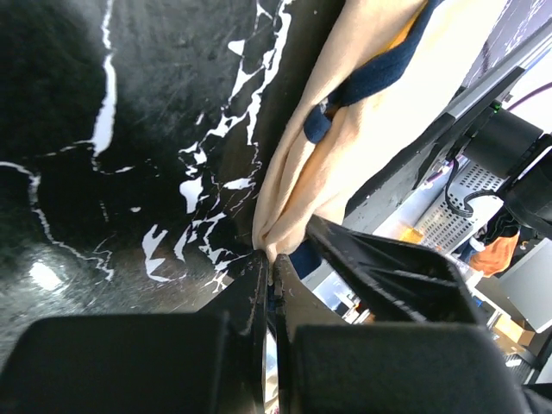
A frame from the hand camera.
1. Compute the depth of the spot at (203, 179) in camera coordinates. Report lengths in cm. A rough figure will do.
Estimated at 10 cm.
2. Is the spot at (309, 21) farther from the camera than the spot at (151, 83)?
yep
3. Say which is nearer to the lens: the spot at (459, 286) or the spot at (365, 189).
The closer one is the spot at (459, 286).
